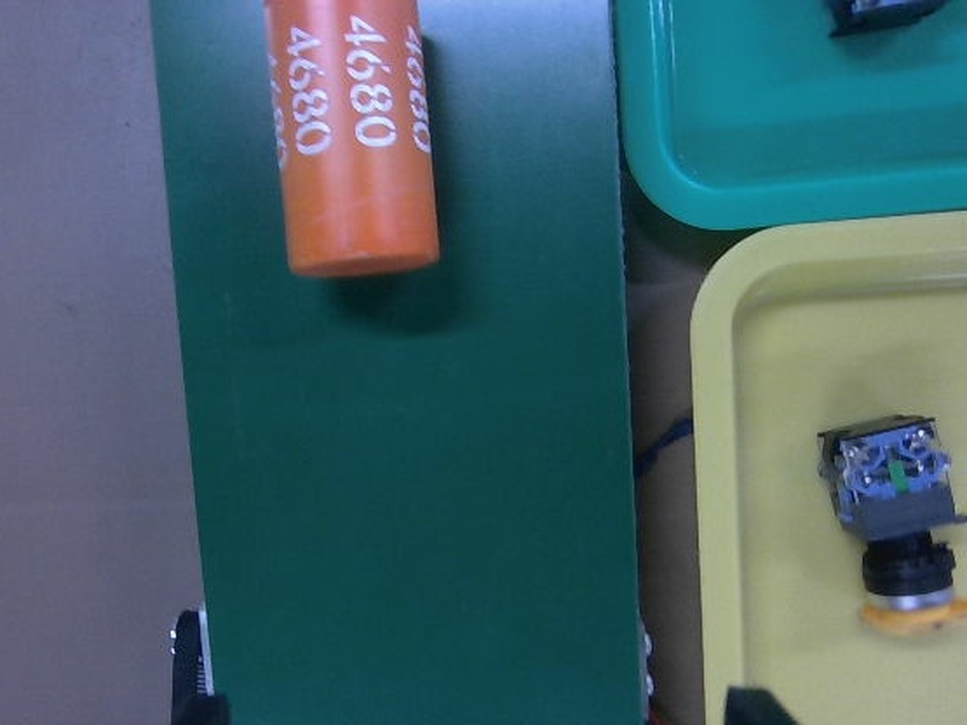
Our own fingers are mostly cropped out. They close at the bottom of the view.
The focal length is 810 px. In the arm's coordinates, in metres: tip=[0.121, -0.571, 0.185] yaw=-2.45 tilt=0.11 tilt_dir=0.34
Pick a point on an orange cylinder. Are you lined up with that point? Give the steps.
Orange cylinder: at (352, 138)
Going straight down, the gripper lands at: (485, 575)
Gap right in the image ≈ -0.034 m
Gap up in the image ≈ 0.132 m
Image right, in the arm's axes = (cos(yaw), sin(yaw)) = (cos(-2.45), sin(-2.45)) = (-0.770, -0.638)
Image up, in the arm's axes = (-sin(yaw), cos(yaw)) = (0.638, -0.770)
Move = gap right × image right + gap up × image up = -0.034 × (-0.770, -0.638) + 0.132 × (0.638, -0.770) = (0.110, -0.080) m
Goal = tip + move = (0.121, -0.571) + (0.110, -0.080) = (0.231, -0.651) m
Distance to move = √(0.110² + (-0.080)²) = 0.136 m
Lined up (within 0.02 m)? 0.136 ≥ 0.02, so no
